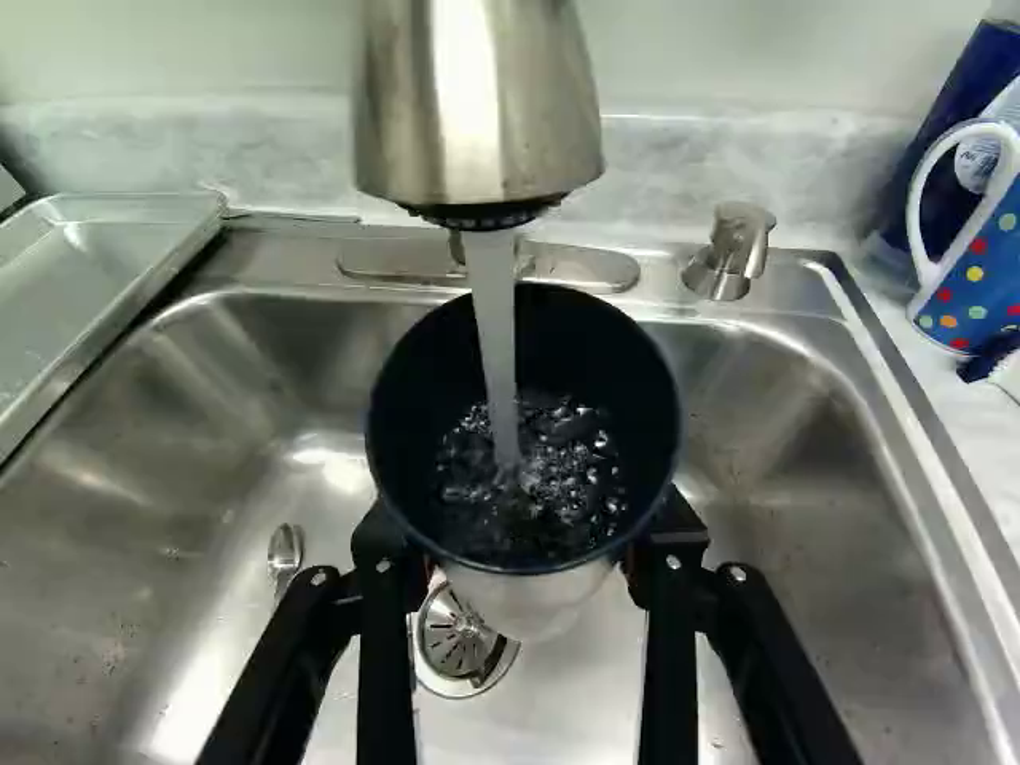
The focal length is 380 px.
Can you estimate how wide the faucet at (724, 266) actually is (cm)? About 4.3 centimetres, judging by the image.
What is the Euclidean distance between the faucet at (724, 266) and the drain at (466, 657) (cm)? Just about 40.7 centimetres.
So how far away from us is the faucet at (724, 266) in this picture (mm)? 294 millimetres or so.
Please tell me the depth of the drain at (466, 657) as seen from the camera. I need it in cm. I'd estimate 35.6 centimetres.
